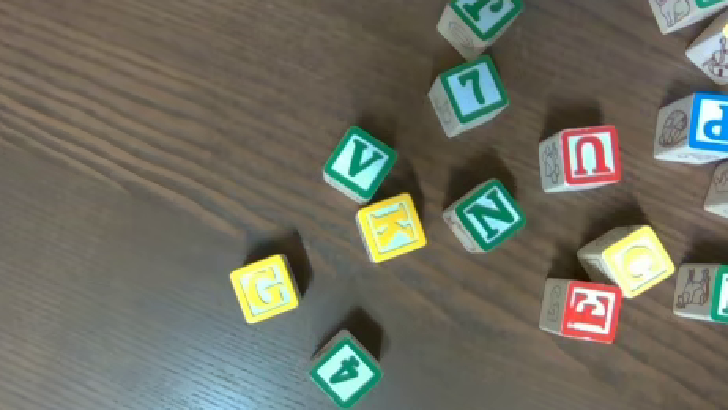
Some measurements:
How wide does the green cube located at x=345, y=372 measure? Use cm. A rough figure will do. Leave out the unit.
=> 3
How wide is the yellow block located at x=260, y=279 where the fingers would close on it? Use cm. A rough figure will do. Leave out the unit.
=> 3
Looking at the green-framed cube located at x=363, y=160, how wide is it? Use cm. A rough figure will do. Leave out the unit.
=> 3
Report the depth value at the yellow-topped cube located at x=624, y=260. Use cm. A rough figure will do. Leave out the unit.
=> 27
I'd like the distance from the camera to the green cube located at x=345, y=372. Use cm. A rough figure will do. Leave out the unit.
=> 27
